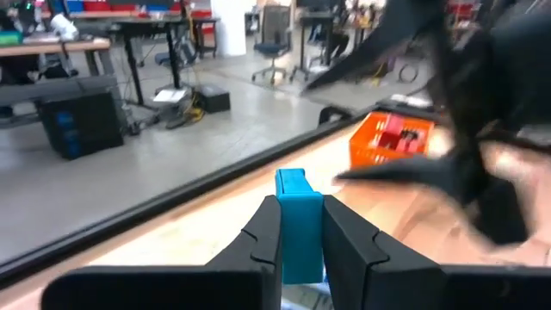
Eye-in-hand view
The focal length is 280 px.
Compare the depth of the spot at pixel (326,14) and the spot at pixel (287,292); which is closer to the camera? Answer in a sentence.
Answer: The spot at pixel (287,292) is closer.
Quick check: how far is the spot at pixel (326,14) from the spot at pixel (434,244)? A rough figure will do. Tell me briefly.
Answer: Roughly 407 cm in a straight line.
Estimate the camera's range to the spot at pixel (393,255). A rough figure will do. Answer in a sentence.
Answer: The depth is 6 cm.
